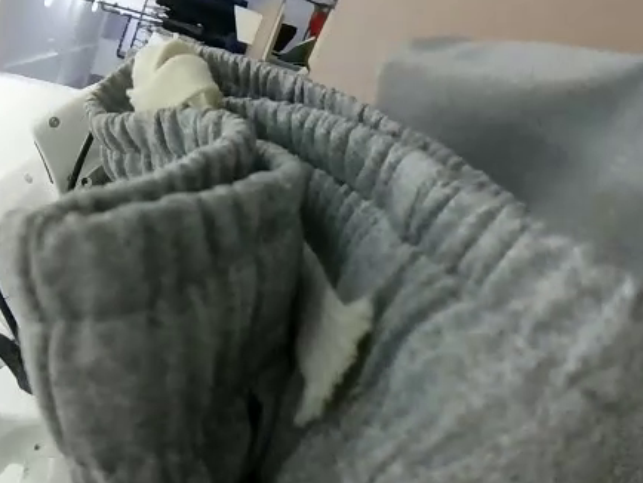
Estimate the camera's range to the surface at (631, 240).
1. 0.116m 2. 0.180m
2
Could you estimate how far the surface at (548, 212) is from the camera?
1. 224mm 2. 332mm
1
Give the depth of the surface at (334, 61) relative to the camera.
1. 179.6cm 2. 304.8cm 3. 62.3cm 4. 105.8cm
3
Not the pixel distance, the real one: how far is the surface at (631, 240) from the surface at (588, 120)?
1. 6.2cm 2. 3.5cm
1
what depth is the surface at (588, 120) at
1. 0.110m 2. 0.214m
2
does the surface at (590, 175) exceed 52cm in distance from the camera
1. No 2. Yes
1
